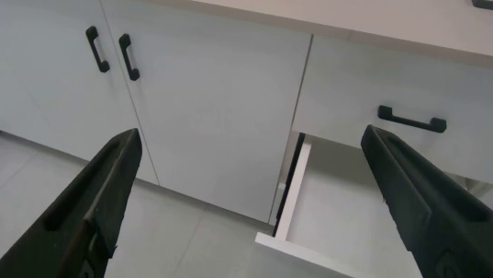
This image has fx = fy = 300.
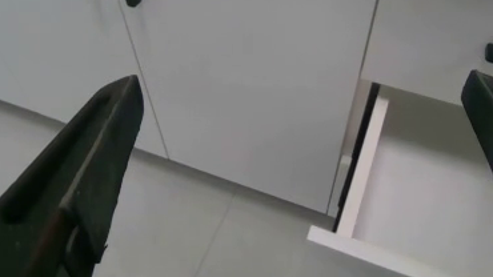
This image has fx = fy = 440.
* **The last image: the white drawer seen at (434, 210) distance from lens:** 663 mm.
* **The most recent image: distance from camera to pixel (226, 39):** 638 mm.
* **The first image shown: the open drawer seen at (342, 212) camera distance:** 690 mm.
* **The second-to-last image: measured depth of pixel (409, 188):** 100 mm.
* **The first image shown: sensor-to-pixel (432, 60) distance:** 429 mm.
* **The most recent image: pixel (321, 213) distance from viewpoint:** 1029 mm.
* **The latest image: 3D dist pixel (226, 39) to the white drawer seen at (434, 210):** 411 mm.
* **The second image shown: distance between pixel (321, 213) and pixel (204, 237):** 275 mm.
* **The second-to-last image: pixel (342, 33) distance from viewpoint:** 433 mm.
